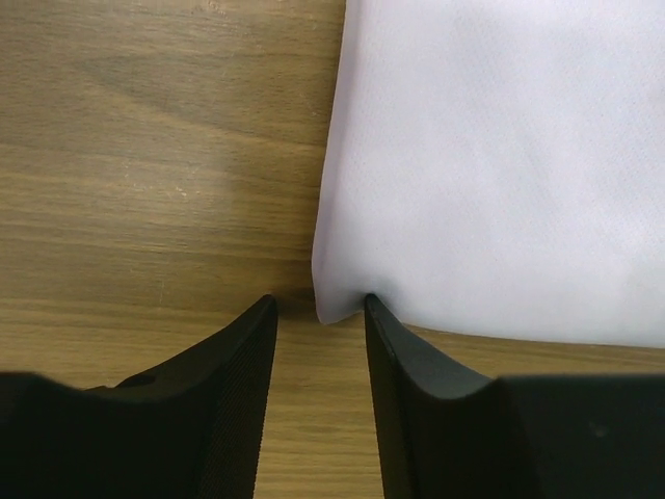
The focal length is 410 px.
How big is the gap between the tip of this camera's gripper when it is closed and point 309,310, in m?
0.008

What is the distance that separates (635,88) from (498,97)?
4.4cm

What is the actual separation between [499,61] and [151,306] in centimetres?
14.1

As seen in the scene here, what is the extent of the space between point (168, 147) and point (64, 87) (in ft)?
0.103

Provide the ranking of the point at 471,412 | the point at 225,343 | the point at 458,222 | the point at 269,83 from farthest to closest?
1. the point at 458,222
2. the point at 269,83
3. the point at 225,343
4. the point at 471,412

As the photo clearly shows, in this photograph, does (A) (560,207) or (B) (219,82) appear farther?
(A) (560,207)

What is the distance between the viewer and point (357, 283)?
144 millimetres

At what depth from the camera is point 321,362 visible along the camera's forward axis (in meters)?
0.167

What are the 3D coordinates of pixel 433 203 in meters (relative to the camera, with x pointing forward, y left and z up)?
(0.136, -0.033, 0.017)

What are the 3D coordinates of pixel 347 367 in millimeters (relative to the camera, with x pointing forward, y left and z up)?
(170, -5, -47)

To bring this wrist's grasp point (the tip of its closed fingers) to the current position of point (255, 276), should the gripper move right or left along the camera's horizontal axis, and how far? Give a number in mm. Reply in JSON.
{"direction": "left", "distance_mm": 22}

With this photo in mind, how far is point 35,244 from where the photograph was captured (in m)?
0.135

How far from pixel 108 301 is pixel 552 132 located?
0.532 ft

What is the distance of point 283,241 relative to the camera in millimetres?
142

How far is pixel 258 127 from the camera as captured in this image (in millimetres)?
124

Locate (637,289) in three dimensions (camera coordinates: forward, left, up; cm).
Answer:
(15.4, -11.6, -1.3)

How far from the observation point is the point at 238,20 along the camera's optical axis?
111 mm

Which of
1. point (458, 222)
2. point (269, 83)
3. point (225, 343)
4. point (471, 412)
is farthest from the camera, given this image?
point (458, 222)

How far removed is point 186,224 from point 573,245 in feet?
0.447

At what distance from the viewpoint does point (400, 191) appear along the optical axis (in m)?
0.134

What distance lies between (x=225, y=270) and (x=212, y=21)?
0.256ft

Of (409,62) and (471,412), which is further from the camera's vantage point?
(409,62)

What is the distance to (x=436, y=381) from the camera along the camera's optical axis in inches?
2.92

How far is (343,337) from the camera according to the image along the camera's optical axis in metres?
0.162

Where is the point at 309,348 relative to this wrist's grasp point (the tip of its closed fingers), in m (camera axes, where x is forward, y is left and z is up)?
(0.014, 0.004, -0.019)

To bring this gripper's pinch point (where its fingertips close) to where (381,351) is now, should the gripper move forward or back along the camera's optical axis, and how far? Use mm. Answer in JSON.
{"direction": "back", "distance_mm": 50}

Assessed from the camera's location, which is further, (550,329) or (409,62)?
(550,329)
